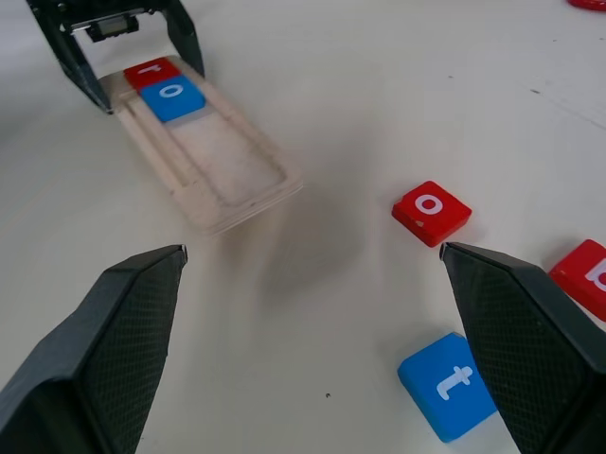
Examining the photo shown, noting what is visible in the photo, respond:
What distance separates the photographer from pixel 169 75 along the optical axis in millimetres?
269

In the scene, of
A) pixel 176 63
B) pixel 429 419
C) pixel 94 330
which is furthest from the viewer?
pixel 176 63

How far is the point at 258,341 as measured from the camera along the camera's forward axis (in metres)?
0.169

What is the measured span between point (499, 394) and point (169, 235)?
0.175 meters

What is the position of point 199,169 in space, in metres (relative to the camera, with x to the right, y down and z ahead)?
(-0.057, -0.033, 0.219)

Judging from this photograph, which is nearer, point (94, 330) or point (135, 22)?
point (94, 330)

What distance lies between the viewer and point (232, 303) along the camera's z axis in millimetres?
182

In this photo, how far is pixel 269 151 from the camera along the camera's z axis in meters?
0.225

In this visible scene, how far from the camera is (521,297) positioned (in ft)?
0.224

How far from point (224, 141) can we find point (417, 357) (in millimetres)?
165

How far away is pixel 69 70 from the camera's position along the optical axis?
9.78 inches

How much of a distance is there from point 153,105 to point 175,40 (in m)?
0.067

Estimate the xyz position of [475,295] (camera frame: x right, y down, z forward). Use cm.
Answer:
(4.1, 1.6, 8.6)

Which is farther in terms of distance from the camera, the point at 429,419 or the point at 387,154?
the point at 387,154

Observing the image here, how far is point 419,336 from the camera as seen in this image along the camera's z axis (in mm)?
167

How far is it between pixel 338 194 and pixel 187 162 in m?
0.092

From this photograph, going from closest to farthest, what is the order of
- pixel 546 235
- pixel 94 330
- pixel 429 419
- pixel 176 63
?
1. pixel 94 330
2. pixel 429 419
3. pixel 546 235
4. pixel 176 63

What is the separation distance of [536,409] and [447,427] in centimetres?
8.1

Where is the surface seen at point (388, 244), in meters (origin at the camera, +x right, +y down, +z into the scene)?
(0.049, 0.010, 0.202)

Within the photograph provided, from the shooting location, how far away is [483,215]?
213mm

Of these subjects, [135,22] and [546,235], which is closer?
[546,235]

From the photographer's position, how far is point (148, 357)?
0.076 metres

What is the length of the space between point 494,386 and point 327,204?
152mm
